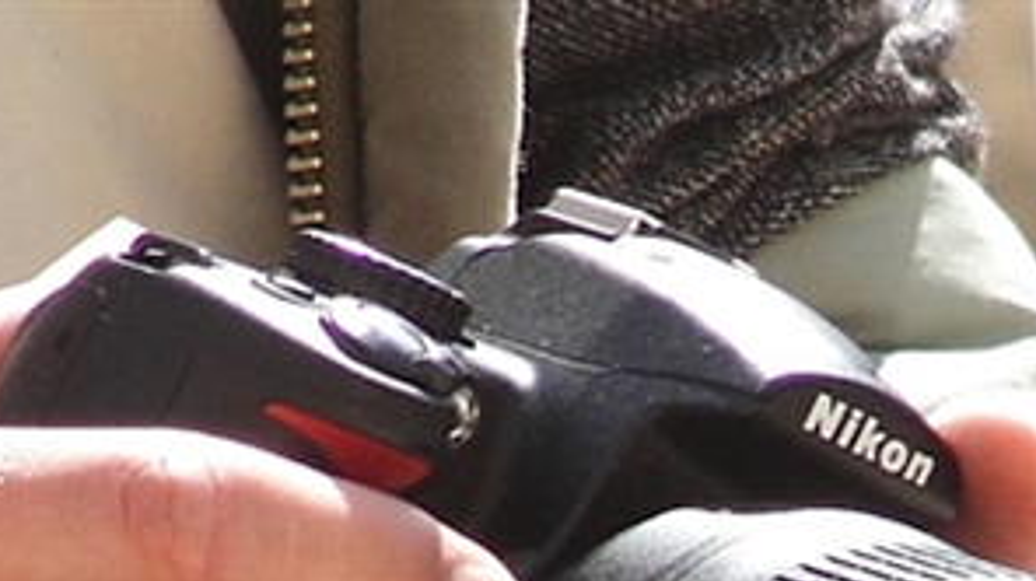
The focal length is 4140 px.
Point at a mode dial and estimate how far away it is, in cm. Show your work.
Pixel: (376, 281)
Opposite edges: (292, 246), (467, 320)
Size in pixels = sqrt((467 - 292)^2 + (320 - 246)^2) = 190 px
Physical size: about 2.4 cm
Distance = focal length * physical size / size in pixels = 4140 * 2.4 / 190 = 52.3 cm
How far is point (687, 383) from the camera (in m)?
0.518
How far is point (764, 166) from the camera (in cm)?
65.8
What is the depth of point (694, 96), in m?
0.649
